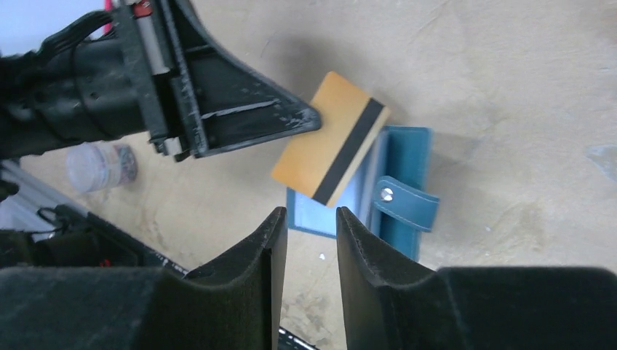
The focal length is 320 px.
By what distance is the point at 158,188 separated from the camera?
393 millimetres

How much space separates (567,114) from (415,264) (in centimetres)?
19.9

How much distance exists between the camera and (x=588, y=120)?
20.1 centimetres

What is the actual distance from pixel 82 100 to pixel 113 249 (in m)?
0.332

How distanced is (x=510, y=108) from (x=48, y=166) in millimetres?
644

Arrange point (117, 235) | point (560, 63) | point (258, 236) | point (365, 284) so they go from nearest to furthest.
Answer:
point (365, 284), point (258, 236), point (560, 63), point (117, 235)

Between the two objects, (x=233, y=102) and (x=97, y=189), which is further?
(x=97, y=189)

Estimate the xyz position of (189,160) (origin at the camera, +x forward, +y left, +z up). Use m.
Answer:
(0.363, 0.144, 0.023)

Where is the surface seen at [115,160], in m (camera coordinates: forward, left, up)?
(0.382, 0.243, 0.025)

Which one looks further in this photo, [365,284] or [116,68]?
[116,68]

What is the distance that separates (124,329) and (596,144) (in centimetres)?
26.5

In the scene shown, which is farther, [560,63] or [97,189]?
[97,189]

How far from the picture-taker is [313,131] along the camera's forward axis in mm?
222

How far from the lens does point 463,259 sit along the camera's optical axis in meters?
0.246

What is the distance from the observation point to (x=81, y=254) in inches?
16.47

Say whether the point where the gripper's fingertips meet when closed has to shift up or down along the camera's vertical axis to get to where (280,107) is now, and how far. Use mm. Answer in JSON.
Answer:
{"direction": "up", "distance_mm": 63}

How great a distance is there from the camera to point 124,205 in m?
0.430

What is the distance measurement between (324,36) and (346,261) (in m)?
0.228

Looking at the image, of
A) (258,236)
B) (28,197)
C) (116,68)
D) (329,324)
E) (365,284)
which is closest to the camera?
(365,284)

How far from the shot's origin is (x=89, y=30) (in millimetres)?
169

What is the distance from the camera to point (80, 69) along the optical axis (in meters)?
0.171

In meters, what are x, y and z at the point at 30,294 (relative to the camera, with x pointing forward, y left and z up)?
(0.032, 0.029, -0.012)

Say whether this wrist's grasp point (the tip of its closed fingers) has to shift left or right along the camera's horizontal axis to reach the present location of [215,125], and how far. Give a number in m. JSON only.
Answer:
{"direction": "left", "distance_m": 0.061}

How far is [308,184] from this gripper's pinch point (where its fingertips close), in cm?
8.0

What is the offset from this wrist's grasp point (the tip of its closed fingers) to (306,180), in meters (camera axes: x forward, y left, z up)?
(0.078, 0.004, 0.015)

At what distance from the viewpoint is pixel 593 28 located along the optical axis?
0.194 meters

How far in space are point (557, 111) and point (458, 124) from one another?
2.38 inches
